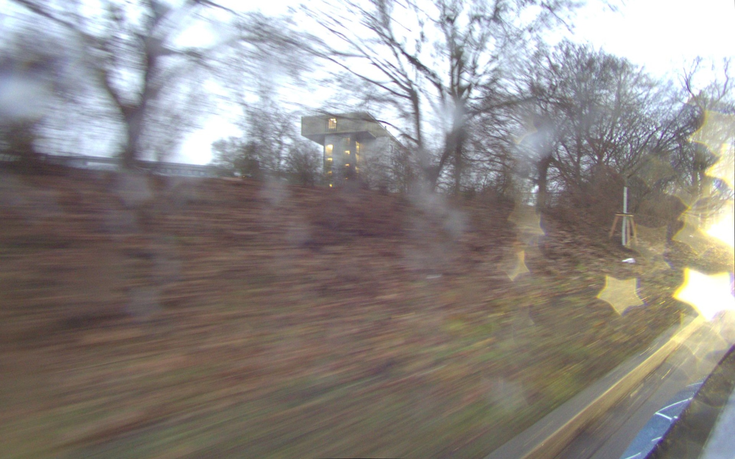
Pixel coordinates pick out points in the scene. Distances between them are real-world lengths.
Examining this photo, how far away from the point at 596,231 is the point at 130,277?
50.3 feet

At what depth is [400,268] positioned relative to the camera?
6.69 metres

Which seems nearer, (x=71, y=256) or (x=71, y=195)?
(x=71, y=256)

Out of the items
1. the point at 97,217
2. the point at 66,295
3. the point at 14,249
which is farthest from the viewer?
the point at 97,217

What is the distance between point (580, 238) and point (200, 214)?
1211cm

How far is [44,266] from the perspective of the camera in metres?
3.96

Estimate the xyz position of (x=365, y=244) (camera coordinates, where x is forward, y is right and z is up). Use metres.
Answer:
(7.13, 0.06, -0.36)

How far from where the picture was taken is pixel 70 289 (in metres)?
3.80

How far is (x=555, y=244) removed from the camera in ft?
36.7

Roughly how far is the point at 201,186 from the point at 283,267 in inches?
114

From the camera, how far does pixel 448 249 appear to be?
8.24 metres

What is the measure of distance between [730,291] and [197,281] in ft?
35.3

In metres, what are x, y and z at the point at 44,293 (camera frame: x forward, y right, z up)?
(3.59, -3.00, -0.62)

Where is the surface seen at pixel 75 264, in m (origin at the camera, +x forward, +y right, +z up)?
(4.14, -3.13, -0.41)

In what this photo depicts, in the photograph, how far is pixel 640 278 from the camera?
9.34 meters

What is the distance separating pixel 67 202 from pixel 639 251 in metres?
17.0

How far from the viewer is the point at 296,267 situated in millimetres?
5510

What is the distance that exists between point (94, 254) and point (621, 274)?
1067 cm

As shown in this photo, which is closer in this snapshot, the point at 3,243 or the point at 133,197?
the point at 3,243

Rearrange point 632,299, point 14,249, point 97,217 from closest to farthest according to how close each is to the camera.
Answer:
point 14,249, point 97,217, point 632,299

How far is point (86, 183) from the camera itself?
6045 mm

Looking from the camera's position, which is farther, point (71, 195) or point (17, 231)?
point (71, 195)

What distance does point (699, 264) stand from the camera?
12999 millimetres
